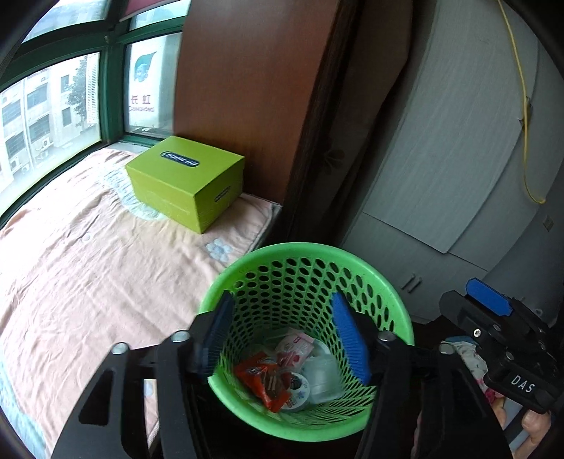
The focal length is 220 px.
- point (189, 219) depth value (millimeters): 340
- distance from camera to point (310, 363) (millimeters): 369
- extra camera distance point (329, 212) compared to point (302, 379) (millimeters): 487
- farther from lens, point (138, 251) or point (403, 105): point (403, 105)
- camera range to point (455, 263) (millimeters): 630
